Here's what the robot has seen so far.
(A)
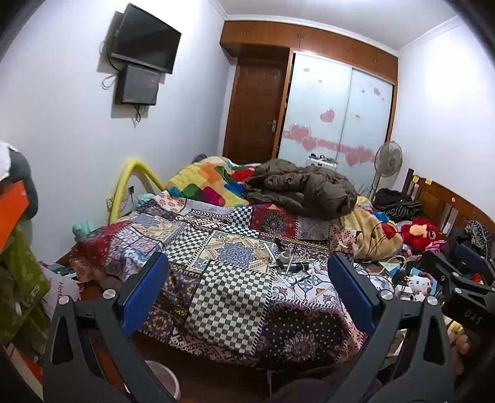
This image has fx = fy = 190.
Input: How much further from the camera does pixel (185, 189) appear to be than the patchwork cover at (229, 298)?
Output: 52.7 cm
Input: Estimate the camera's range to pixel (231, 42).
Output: 196.6 cm
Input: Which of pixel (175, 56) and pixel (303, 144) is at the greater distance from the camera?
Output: pixel (303, 144)
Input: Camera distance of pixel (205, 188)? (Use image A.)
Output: 98.7 cm
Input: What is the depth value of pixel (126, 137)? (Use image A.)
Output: 117.5 cm
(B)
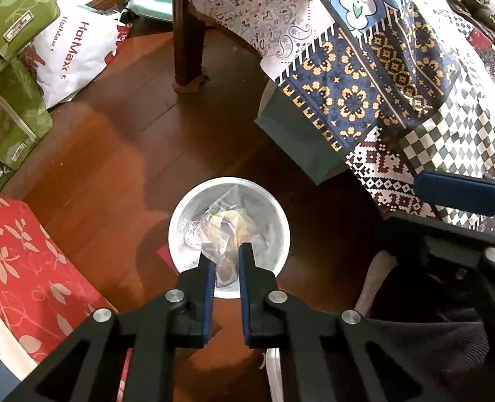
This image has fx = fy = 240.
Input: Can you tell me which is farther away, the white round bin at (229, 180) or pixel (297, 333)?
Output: the white round bin at (229, 180)
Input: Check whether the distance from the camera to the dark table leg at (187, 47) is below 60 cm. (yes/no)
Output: yes
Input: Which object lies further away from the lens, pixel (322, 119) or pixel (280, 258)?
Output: pixel (280, 258)
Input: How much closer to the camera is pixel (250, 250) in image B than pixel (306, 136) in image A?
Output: 215.3 cm
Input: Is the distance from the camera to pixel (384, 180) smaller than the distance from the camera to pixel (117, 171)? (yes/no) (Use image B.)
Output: yes
